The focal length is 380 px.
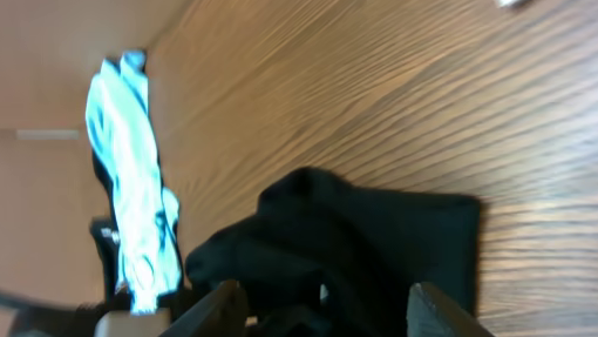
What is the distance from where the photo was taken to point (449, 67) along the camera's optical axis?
0.284 metres

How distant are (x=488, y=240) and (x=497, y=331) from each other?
0.219ft

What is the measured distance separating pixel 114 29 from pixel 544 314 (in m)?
0.663

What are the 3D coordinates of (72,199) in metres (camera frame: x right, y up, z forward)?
(-0.562, -0.075, 0.984)

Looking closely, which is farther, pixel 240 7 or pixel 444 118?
pixel 240 7

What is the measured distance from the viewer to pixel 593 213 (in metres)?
0.221

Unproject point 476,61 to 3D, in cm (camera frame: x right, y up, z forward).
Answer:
(13.1, 7.8, 26.8)

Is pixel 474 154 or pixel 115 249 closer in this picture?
pixel 474 154

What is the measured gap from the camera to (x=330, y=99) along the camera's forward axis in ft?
1.237

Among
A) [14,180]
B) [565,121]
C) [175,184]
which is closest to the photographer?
[565,121]

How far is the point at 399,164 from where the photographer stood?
1.057 ft

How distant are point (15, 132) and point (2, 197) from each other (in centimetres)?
15.3

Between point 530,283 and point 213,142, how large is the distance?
1.362 ft

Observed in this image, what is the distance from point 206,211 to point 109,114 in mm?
304

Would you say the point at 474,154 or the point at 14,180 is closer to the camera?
the point at 474,154

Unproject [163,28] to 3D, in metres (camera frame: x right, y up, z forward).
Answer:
(-0.220, 0.228, 0.632)

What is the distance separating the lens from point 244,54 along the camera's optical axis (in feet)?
1.561

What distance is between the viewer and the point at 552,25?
23.1 centimetres

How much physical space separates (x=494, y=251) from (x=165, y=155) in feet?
1.743

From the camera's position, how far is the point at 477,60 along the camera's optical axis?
268mm

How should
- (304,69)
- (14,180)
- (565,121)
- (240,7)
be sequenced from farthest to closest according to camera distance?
(14,180) > (240,7) > (304,69) > (565,121)

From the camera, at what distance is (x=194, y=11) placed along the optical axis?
56.3 centimetres

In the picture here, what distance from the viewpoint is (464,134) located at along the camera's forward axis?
27.8cm
